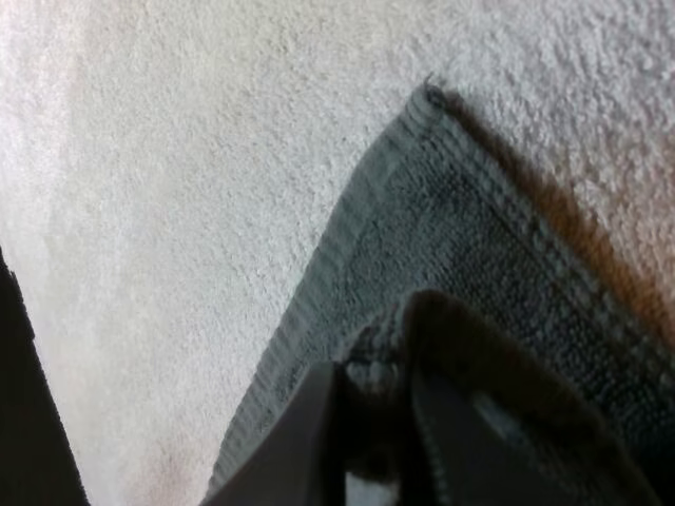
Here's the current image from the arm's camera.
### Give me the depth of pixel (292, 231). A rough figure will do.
Roughly 9in.

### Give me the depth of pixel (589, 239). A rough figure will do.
Roughly 6in.

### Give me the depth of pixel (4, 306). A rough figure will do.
Roughly 24in.

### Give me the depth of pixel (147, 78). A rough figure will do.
Roughly 11in.

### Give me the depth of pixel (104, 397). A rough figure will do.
Roughly 18in.

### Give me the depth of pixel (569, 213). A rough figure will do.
Roughly 6in.

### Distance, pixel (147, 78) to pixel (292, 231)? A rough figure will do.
Roughly 4in.

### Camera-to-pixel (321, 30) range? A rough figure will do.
Roughly 8in.

